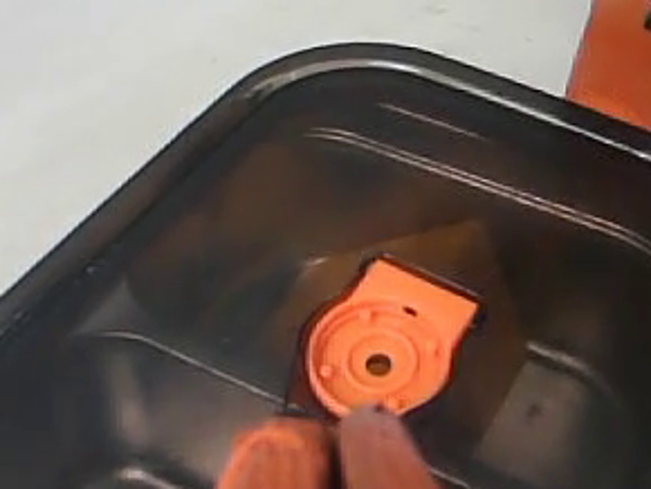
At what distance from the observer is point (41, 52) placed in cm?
43.5

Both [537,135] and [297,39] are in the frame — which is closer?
[537,135]

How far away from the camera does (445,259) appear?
0.920 ft

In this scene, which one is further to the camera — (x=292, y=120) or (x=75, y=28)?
(x=75, y=28)

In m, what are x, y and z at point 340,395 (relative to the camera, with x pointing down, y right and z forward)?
(0.032, 0.003, 0.232)

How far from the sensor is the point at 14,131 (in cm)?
40.1

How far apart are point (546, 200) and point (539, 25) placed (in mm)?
195

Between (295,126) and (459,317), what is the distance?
80 millimetres

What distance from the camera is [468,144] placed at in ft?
0.927

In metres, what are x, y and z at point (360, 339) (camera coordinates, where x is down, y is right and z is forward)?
(0.021, 0.008, 0.239)

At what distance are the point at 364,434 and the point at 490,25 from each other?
365 millimetres

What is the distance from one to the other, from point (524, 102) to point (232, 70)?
0.179 m

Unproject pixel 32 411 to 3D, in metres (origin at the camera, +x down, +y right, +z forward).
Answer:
(0.038, -0.066, 0.251)

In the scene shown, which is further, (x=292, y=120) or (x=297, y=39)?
(x=297, y=39)

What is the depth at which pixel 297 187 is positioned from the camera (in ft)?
0.953

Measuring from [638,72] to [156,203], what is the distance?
0.126m

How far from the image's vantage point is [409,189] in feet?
0.939

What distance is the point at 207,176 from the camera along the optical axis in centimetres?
28.4

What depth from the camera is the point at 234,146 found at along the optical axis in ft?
0.949

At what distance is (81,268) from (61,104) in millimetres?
168

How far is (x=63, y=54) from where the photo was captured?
434 millimetres
